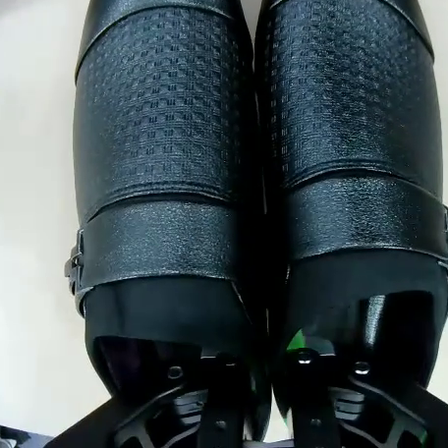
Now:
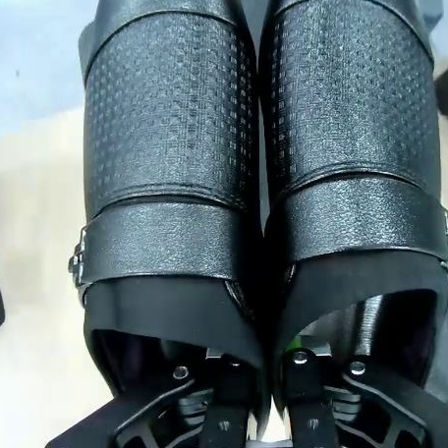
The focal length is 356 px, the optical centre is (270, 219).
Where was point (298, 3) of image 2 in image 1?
moved
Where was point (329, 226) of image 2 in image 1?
moved
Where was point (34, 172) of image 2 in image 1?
out of view
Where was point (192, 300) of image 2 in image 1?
moved
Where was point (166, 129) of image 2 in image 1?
moved
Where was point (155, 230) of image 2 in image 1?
moved
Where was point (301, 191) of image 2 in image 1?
moved
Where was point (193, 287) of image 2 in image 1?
moved
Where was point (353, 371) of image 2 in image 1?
on the gripper
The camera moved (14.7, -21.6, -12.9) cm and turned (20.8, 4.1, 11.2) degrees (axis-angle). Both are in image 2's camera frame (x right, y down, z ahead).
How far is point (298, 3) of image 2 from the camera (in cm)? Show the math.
In image 1: it moved, so can't triangulate
Depth by eye ≈ 11.5 cm
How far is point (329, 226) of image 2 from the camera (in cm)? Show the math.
In image 1: it moved, so can't triangulate
Depth by eye ≈ 10.1 cm
